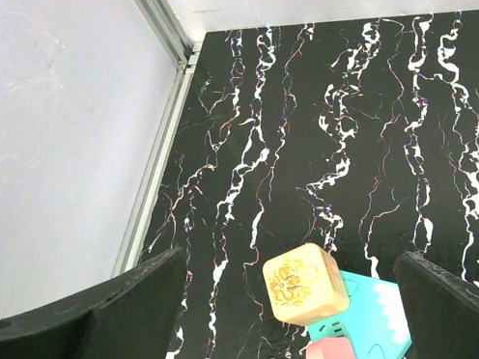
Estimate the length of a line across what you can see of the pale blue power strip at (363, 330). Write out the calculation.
True span ≈ 6.7 cm
Edge pixels: (337, 314), (403, 355)
Apparent span = √((403 − 337)² + (355 − 314)²) = 78 px
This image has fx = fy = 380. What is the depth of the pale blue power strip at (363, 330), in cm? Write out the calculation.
Depth = focal length × true span ÷ apparent span = 380 × 6.7 ÷ 78 = 32.6 cm
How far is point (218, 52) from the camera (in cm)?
60.0
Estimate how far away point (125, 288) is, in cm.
9.8
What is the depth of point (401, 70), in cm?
51.1
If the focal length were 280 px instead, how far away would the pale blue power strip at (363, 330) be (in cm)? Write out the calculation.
Depth = focal length × true span ÷ apparent span = 280 × 6.7 ÷ 78 = 24.1 cm
